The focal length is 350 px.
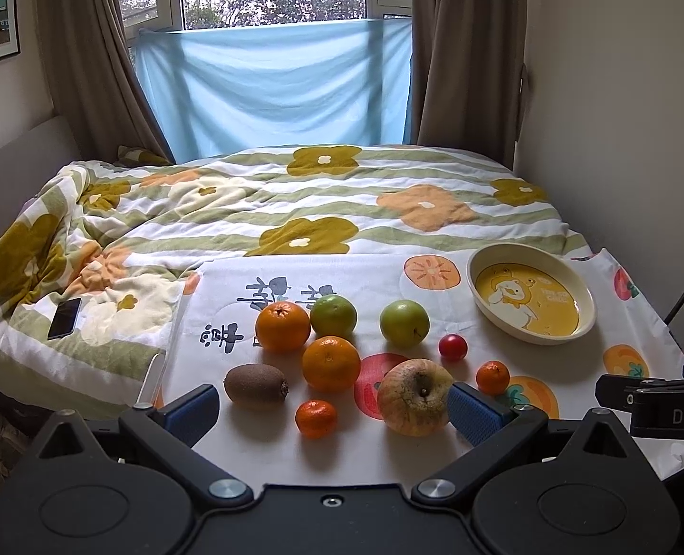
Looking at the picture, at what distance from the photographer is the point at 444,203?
1040 millimetres

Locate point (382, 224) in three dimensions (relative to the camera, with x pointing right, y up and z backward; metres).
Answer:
(0.106, 0.140, -0.927)

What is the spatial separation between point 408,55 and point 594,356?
155.2 centimetres

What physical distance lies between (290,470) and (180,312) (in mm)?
249

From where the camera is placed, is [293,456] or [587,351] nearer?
[293,456]

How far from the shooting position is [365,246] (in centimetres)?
83.7

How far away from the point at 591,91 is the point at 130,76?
6.121ft

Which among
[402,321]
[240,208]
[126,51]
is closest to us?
[402,321]

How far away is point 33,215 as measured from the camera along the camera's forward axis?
0.68 metres

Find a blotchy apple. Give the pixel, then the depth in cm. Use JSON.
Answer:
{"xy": [413, 398], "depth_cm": 27.7}

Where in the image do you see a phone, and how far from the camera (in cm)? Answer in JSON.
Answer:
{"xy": [64, 317], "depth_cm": 66.5}

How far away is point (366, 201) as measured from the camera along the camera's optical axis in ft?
3.37

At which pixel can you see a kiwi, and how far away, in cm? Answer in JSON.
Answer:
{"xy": [255, 386], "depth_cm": 31.2}

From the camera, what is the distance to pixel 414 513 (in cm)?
5.3

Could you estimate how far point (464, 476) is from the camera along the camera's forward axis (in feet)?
0.20

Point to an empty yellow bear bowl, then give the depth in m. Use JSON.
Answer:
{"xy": [572, 305], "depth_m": 0.429}

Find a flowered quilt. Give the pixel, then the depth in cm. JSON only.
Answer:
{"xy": [291, 205], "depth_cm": 103.6}

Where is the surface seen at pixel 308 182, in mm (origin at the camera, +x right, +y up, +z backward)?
(-109, 317, -1148)

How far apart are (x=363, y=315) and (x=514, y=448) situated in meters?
0.36

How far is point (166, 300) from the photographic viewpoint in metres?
0.72

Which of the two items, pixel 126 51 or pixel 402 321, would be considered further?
pixel 126 51

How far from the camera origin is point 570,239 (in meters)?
0.86
